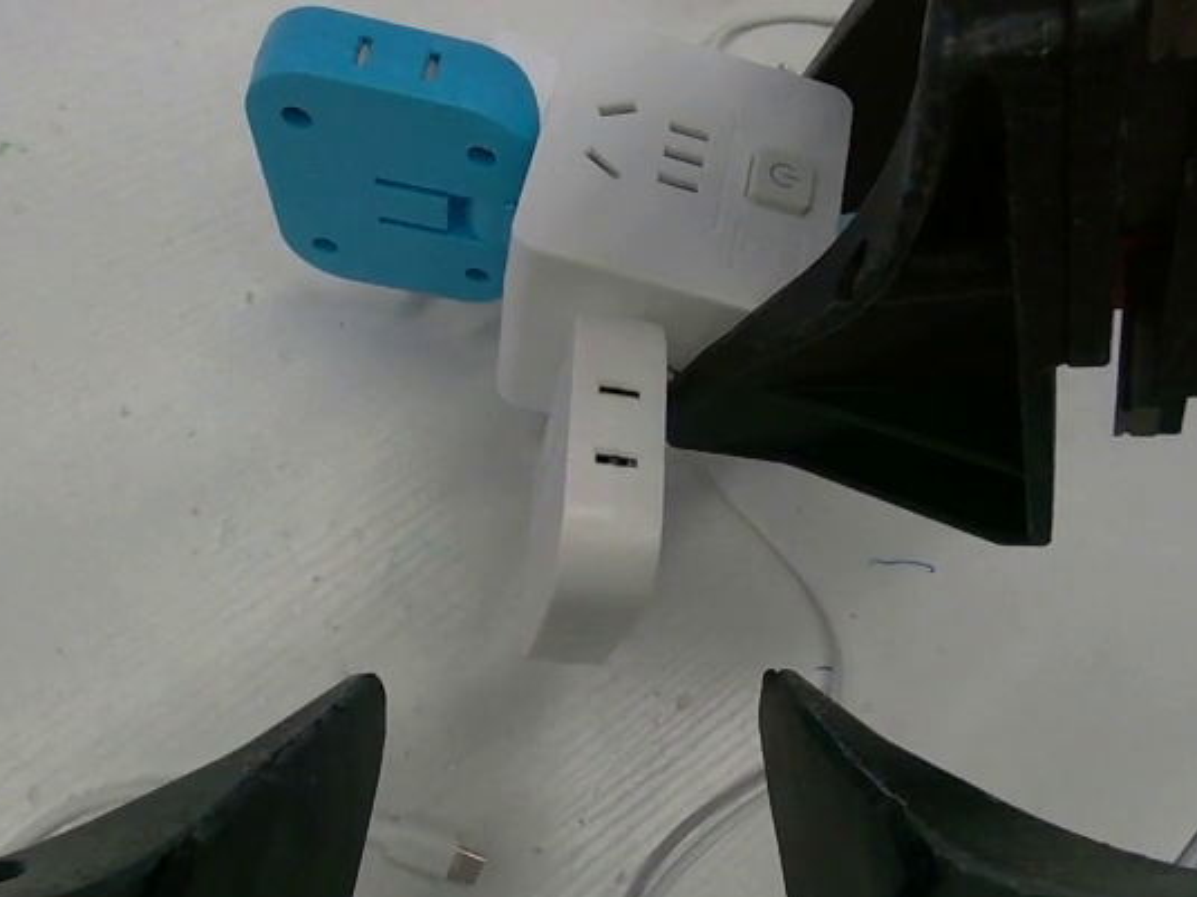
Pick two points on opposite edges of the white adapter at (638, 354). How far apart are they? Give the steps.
Real span ~ 12.3 cm
Edges: (551, 658), (725, 54)
Apparent span = sqrt((725 - 551)**2 + (658 - 54)**2) = 629 px
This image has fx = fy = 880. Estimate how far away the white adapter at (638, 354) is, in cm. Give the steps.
Depth = focal length * real span / apparent span = 880 * 12.3 / 629 = 17.2 cm
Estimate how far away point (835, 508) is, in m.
0.272
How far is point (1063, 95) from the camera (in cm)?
8.0
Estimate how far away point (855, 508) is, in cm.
27.5
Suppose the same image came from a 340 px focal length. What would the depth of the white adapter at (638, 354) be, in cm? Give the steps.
Depth = focal length * real span / apparent span = 340 * 12.3 / 629 = 6.6 cm
